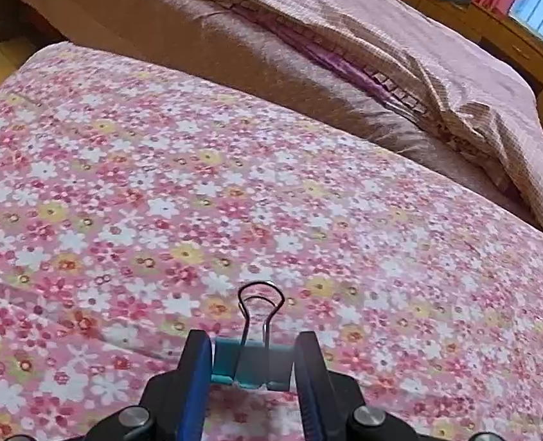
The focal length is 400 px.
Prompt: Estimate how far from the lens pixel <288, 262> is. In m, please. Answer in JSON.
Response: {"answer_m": 0.177}

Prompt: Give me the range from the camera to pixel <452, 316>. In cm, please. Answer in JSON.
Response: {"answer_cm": 19.5}

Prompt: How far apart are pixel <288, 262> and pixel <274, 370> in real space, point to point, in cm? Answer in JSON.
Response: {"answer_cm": 6.7}

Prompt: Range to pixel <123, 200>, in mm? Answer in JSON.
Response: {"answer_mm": 165}

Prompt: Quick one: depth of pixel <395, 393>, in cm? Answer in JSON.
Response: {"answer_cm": 14.6}

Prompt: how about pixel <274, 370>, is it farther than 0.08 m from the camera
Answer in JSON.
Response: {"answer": true}

